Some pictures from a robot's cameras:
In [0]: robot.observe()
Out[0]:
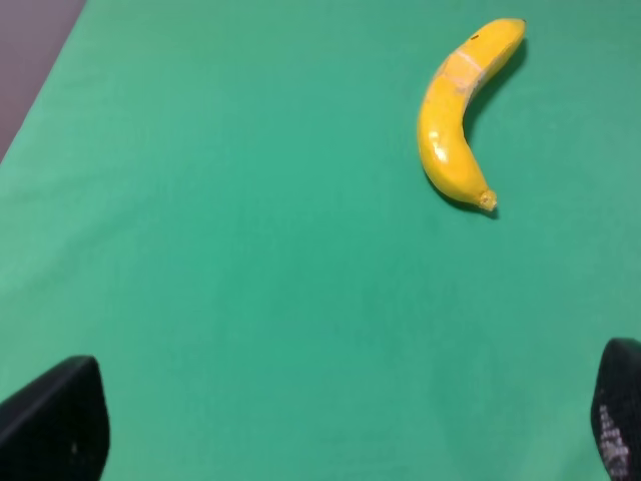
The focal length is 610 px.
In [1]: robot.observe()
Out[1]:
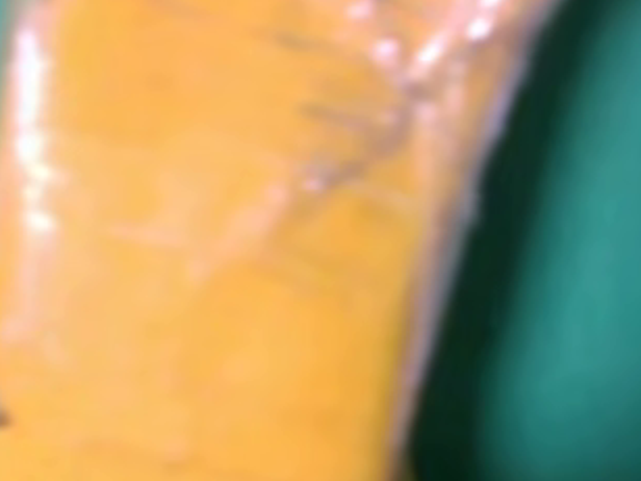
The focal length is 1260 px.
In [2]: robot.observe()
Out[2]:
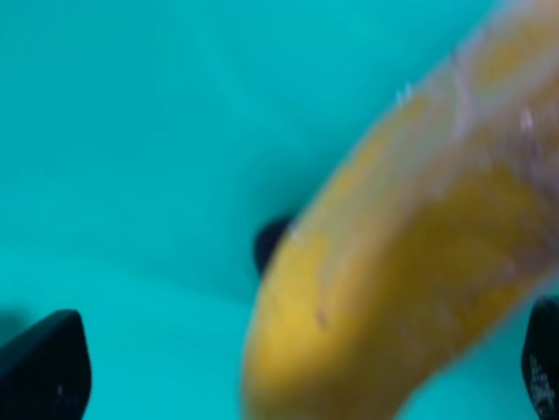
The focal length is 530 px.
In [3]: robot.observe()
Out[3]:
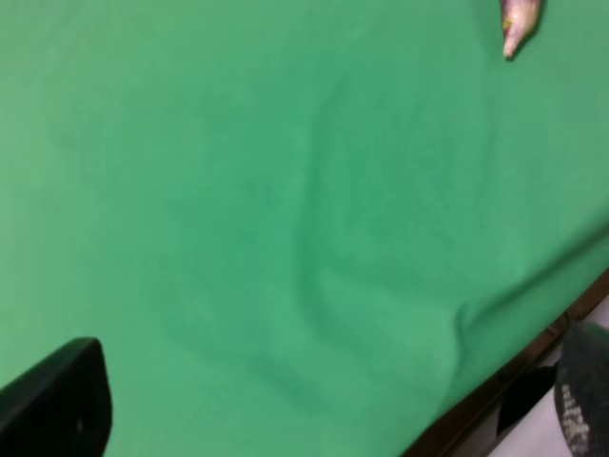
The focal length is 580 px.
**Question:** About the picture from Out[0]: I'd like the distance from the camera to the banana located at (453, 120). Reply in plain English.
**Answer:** The banana located at (453, 120) sits about 44.2 centimetres away.

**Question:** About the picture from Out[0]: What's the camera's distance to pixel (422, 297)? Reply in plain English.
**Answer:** That's 41.0 centimetres.

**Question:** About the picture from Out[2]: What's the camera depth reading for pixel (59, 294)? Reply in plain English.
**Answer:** It's about 30.9 centimetres away.

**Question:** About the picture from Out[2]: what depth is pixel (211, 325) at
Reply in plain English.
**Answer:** Roughly 31.5 centimetres from the viewpoint.

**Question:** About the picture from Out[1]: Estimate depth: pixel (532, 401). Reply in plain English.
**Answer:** Close to 12.5 centimetres.

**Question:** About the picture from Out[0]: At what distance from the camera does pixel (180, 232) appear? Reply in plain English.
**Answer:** Its depth is about 43.1 centimetres.

